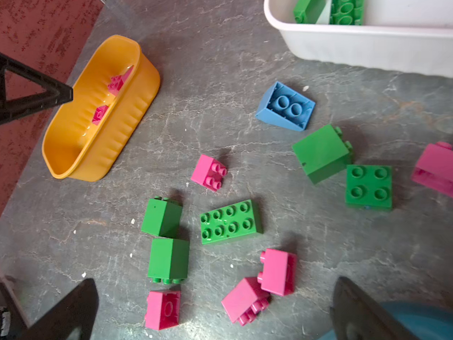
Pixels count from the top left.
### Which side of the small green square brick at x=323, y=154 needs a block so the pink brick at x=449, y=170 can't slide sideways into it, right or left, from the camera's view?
right

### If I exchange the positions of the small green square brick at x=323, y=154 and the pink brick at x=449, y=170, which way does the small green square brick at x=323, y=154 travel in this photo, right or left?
right

